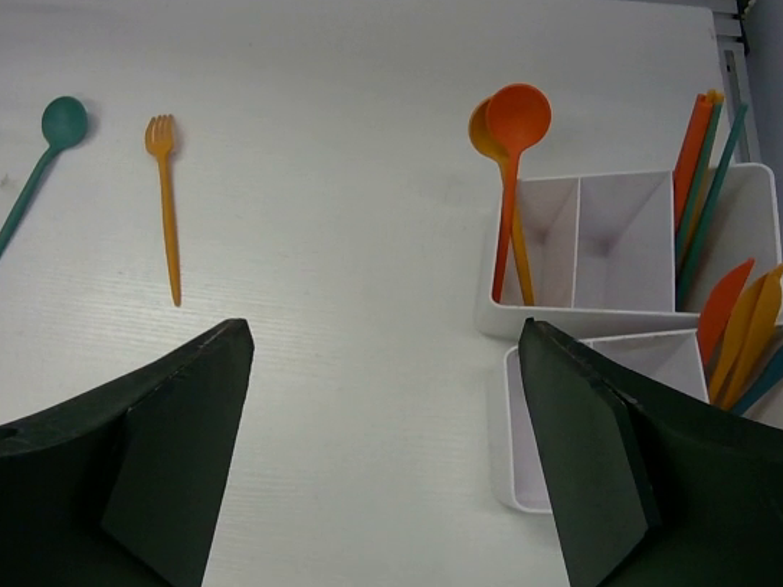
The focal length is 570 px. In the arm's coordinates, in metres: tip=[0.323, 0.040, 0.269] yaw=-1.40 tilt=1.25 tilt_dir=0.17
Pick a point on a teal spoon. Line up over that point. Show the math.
Teal spoon: at (65, 124)
Where the gripper would land: (385, 431)
Offset right in the image ~ -0.271 m
Offset up in the image ~ 0.246 m
Image right, in the arm's axes = (cos(yaw), sin(yaw)) = (cos(-1.40), sin(-1.40)) = (0.170, -0.985)
Image up, in the arm's axes = (-sin(yaw), cos(yaw)) = (0.985, 0.170)
Move = offset right * image right + offset up * image up = -0.271 * (0.170, -0.985) + 0.246 * (0.985, 0.170) = (0.196, 0.309) m
Goal = tip + move = (0.323, 0.040) + (0.196, 0.309) = (0.519, 0.349) m
Length of the move = sqrt(0.196**2 + 0.309**2) = 0.366 m
Lined up before the move (within 0.02 m)? 0.366 >= 0.02, so no
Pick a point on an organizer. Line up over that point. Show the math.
Organizer: at (599, 232)
Where the gripper would land: (385, 431)
Offset right in the image ~ 0.163 m
Offset up in the image ~ 0.143 m
Image right, in the arm's axes = (cos(yaw), sin(yaw)) = (cos(-1.40), sin(-1.40)) = (0.170, -0.985)
Image up, in the arm's axes = (-sin(yaw), cos(yaw)) = (0.985, 0.170)
Move = offset right * image right + offset up * image up = 0.163 * (0.170, -0.985) + 0.143 * (0.985, 0.170) = (0.169, -0.136) m
Goal = tip + move = (0.323, 0.040) + (0.169, -0.136) = (0.492, -0.096) m
Length of the move = sqrt(0.169**2 + (-0.136)**2) = 0.217 m
Lined up before the move (within 0.02 m)? 0.217 >= 0.02, so no
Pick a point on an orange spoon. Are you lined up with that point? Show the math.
Orange spoon: at (517, 110)
Where the gripper would land: (385, 431)
Offset right in the image ~ 0.085 m
Offset up in the image ~ 0.187 m
Image right, in the arm's axes = (cos(yaw), sin(yaw)) = (cos(-1.40), sin(-1.40)) = (0.170, -0.985)
Image up, in the arm's axes = (-sin(yaw), cos(yaw)) = (0.985, 0.170)
Move = offset right * image right + offset up * image up = 0.085 * (0.170, -0.985) + 0.187 * (0.985, 0.170) = (0.199, -0.052) m
Goal = tip + move = (0.323, 0.040) + (0.199, -0.052) = (0.522, -0.012) m
Length of the move = sqrt(0.199**2 + (-0.052)**2) = 0.206 m
Lined up (within 0.02 m)? 0.206 >= 0.02, so no
